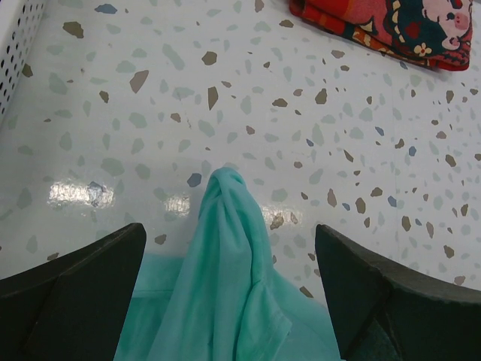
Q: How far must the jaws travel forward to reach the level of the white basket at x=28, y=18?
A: 16.5 centimeters.
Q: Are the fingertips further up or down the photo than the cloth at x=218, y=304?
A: Up.
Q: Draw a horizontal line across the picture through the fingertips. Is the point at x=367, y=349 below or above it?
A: Below.
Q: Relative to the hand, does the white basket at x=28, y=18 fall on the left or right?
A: Left.
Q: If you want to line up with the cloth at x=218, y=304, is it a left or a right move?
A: Left.
